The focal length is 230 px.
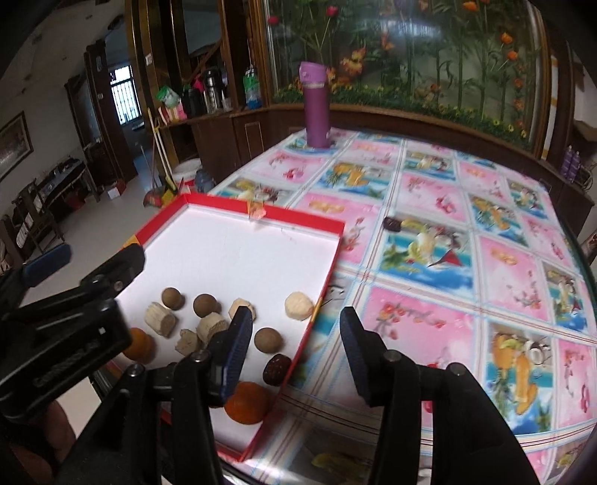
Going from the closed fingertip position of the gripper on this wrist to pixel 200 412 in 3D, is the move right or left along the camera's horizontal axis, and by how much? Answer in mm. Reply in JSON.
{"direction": "left", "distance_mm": 29}

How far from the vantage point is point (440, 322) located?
18.8cm

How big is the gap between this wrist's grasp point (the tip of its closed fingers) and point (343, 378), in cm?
8.5

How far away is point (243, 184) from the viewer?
0.402 metres

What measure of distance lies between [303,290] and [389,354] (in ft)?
0.513

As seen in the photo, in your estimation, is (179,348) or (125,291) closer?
(179,348)

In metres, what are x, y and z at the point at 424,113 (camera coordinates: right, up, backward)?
(0.729, 0.785, -0.977)

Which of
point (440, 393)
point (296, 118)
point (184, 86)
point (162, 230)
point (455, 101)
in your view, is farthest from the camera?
point (184, 86)

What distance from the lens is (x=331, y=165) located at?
450mm

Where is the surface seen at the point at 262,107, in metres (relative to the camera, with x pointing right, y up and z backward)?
(-0.219, 0.938, -1.271)

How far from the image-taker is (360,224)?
30.3 centimetres

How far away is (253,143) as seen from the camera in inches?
56.15

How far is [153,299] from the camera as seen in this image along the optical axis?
0.727 feet

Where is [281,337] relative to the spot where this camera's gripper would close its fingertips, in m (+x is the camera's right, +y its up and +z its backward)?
(-0.013, -0.035, -0.053)

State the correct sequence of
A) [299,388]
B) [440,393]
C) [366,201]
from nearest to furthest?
[440,393] → [299,388] → [366,201]

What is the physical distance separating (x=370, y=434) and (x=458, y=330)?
0.431 feet

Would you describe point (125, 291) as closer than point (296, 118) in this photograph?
Yes

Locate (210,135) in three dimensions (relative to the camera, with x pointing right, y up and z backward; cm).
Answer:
(-60.8, 82.9, -141.3)

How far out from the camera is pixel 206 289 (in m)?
0.232

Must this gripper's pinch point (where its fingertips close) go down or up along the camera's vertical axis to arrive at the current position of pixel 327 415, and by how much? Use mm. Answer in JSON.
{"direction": "down", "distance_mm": 89}

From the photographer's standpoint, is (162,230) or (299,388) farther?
(162,230)

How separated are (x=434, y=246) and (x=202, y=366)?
0.961 ft

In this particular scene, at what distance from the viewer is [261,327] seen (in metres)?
0.201

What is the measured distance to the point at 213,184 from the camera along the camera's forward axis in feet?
5.153

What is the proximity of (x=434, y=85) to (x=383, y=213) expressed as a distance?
121.2 centimetres

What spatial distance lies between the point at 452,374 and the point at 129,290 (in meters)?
0.316

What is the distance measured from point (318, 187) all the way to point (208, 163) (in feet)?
5.014
